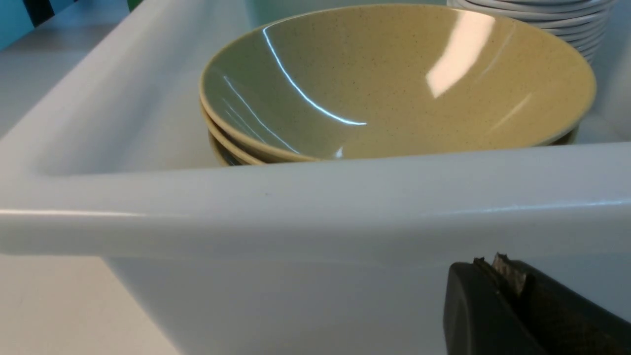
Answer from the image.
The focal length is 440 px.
the surface at 175,297 distance from the surface at 510,62 (inches): 10
the surface at 193,159 → the surface at 515,291 length (inches): 9
line length the surface at 280,39 to the surface at 55,75 (inches): 17
